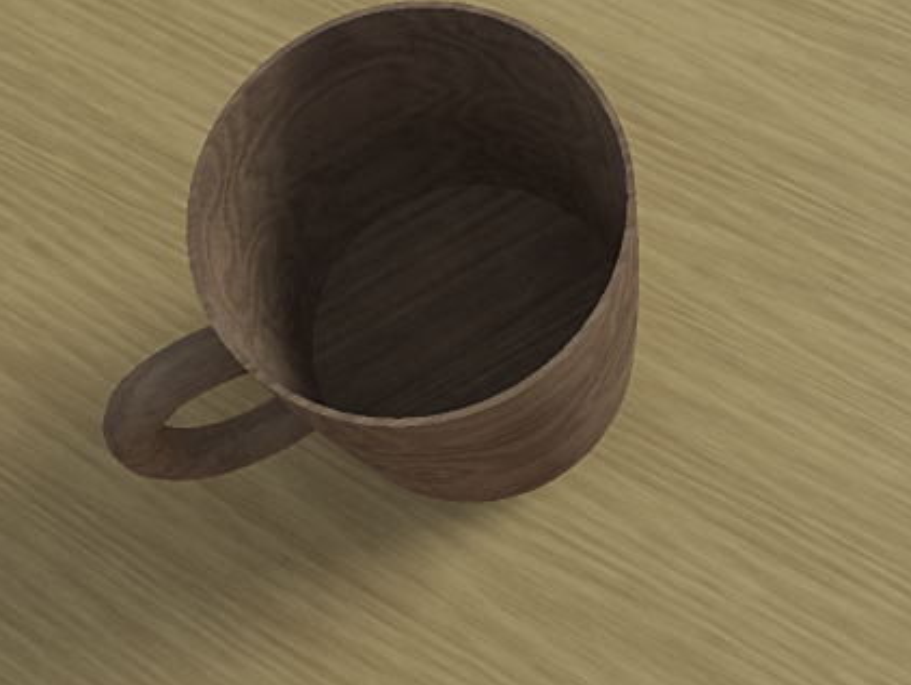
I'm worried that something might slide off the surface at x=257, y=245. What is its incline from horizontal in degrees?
89
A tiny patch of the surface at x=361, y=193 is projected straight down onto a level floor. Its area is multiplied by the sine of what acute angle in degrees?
3
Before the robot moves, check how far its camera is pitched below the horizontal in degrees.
71
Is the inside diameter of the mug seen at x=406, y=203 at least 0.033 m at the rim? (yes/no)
yes
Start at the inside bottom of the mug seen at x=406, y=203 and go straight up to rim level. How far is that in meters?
0.071
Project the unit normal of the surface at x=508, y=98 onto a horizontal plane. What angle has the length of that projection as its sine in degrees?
89
